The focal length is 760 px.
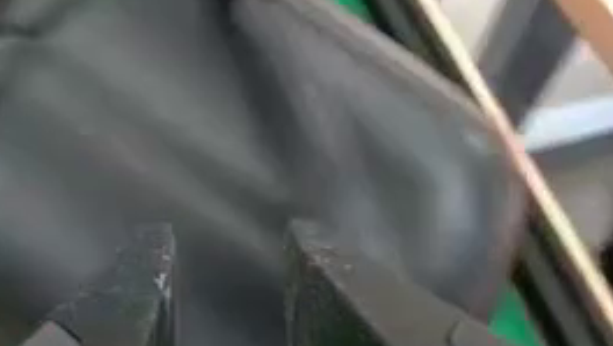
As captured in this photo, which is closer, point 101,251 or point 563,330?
point 101,251

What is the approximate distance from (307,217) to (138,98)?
49mm

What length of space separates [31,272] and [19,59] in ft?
0.161

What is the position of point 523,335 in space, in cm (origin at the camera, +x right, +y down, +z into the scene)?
(8.4, 6.4, 32.6)

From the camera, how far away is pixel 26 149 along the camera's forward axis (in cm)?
16.1

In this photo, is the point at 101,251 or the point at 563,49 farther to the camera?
the point at 563,49

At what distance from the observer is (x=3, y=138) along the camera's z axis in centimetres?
15.9

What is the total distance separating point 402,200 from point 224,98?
5.1cm

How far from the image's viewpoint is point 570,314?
1.051ft

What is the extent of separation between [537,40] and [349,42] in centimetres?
89.0

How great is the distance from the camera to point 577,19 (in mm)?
421

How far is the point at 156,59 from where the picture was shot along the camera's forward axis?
180 mm

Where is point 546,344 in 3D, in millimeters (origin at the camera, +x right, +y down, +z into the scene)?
(92, 67, 325)

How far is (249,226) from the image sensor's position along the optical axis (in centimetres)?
17.8

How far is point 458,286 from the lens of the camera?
0.639ft

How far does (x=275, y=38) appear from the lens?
0.190m

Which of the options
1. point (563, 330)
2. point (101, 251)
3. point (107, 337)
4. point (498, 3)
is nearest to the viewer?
point (107, 337)

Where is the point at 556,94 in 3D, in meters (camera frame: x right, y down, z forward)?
(0.419, -0.139, 1.410)

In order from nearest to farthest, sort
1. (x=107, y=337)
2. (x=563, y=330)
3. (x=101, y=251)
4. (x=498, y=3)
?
(x=107, y=337) < (x=101, y=251) < (x=563, y=330) < (x=498, y=3)

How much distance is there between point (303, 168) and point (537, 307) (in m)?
0.178

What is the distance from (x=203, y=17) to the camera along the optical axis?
0.188 m
